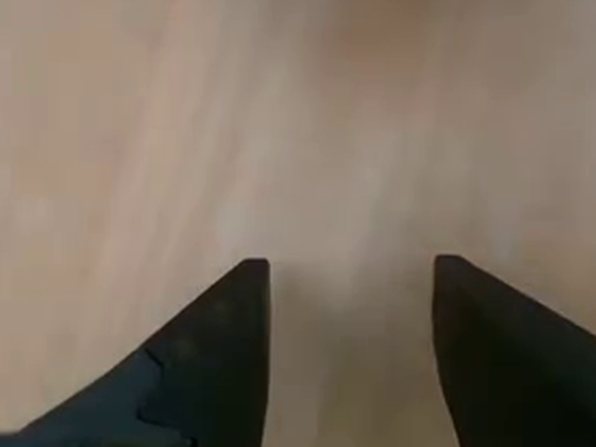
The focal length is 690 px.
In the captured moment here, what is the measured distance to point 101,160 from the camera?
11.8 centimetres

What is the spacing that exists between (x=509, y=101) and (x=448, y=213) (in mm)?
19

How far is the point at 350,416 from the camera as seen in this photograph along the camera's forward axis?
10.7 centimetres

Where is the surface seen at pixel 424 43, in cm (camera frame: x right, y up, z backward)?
(2.0, 2.8, -10.6)

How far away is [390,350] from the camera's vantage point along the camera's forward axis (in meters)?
0.11

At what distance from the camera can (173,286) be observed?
0.375ft

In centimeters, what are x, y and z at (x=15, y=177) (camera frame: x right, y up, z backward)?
(-5.0, 0.8, -12.2)

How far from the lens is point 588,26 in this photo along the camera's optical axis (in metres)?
0.10

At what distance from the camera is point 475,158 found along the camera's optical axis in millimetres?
104

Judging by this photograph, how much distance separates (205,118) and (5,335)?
52 millimetres

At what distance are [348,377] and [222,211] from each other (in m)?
0.03

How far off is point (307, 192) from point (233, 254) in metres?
0.02

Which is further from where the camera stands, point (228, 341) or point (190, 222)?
point (190, 222)

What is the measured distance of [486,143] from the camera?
0.10m

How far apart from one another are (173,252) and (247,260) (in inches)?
0.65

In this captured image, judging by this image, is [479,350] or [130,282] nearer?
[479,350]

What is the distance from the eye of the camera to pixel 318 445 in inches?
4.24

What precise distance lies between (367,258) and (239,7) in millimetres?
47

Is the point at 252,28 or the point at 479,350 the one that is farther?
the point at 252,28

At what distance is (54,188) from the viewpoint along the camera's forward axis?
0.394ft

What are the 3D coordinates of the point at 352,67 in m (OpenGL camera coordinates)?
(0.009, 0.025, -0.109)
